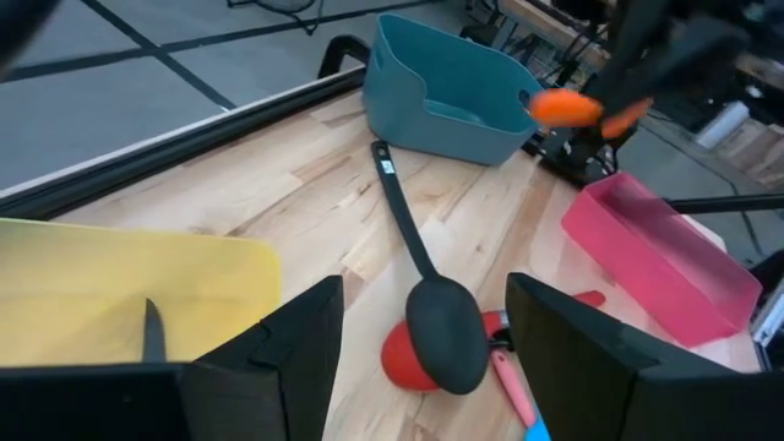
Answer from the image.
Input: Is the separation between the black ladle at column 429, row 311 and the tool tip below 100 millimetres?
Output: nope
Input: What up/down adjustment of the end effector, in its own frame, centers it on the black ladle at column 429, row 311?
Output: down by 128 millimetres
